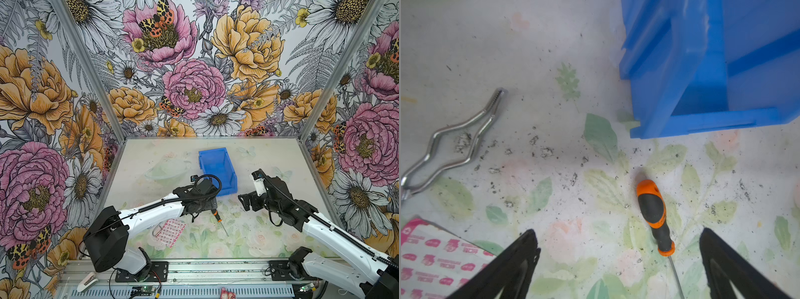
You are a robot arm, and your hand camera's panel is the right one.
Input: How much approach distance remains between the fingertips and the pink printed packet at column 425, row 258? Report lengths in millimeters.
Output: About 29 mm.
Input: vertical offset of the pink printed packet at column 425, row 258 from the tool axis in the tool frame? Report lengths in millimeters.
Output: 61 mm down.
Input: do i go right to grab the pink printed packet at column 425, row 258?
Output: No.
